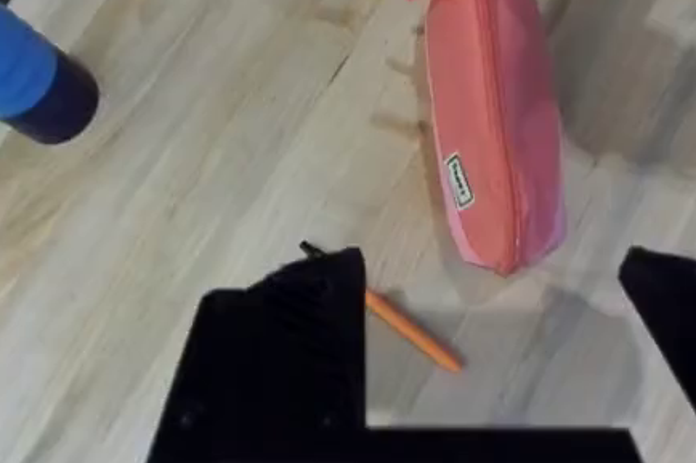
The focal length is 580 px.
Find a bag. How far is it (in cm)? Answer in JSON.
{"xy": [496, 104], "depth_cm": 35.1}
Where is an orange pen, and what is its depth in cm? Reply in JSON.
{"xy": [412, 327], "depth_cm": 40.9}
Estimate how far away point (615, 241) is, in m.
0.412
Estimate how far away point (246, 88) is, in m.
0.484
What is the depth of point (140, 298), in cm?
45.2
